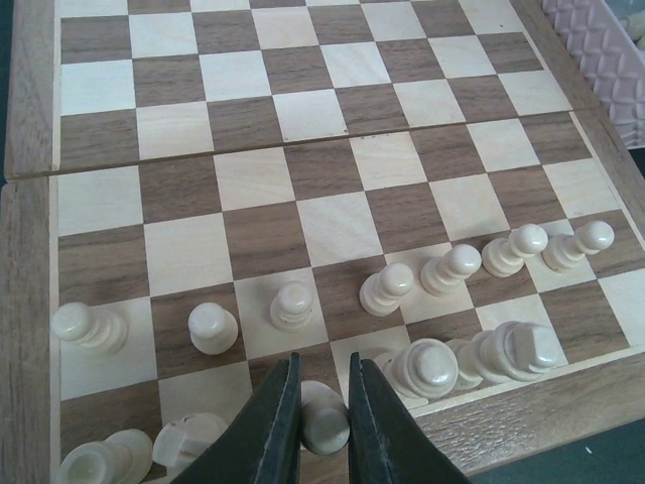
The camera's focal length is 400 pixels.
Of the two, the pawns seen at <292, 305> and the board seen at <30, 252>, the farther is the board.
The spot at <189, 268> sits 15.0cm from the camera.
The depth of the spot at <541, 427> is 14.5cm.
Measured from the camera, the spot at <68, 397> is 12.8cm away.
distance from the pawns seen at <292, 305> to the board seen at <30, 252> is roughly 10.2cm
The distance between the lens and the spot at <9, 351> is 13.1cm.
